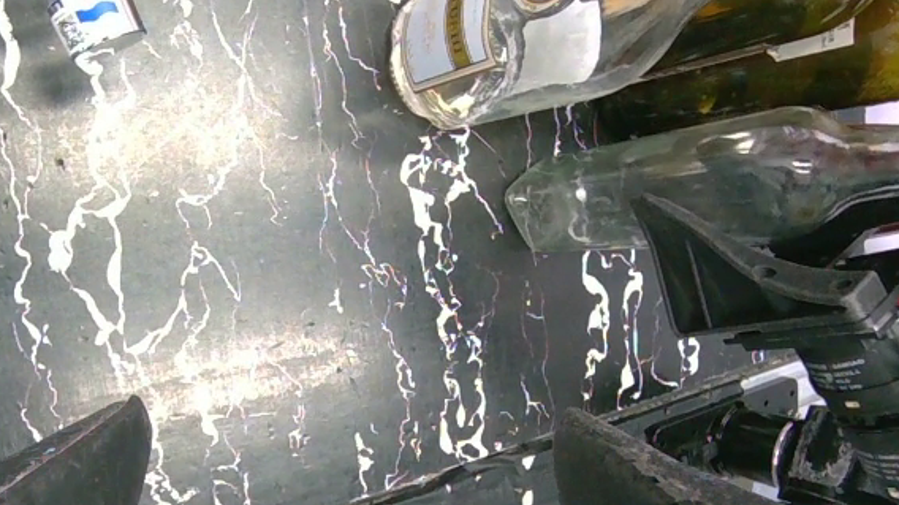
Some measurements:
(1) After a quarter turn to the left, which edge would the wine bottle seen at (766,171) be closer to, the top or bottom?
Solution: top
(2) Would the wine bottle seen at (766,171) be in the half of this photo touching the neighbouring image if the neighbour went on the right?
Solution: yes
(3) If the white label seen at (836,38) were moved to the opposite side of the gripper, would it then be to the right of the gripper from the camera's view?
Solution: no
(4) Measured horizontally, which side edge of the photo is a longer distance from the white label seen at (836,38): left or right?
Solution: left
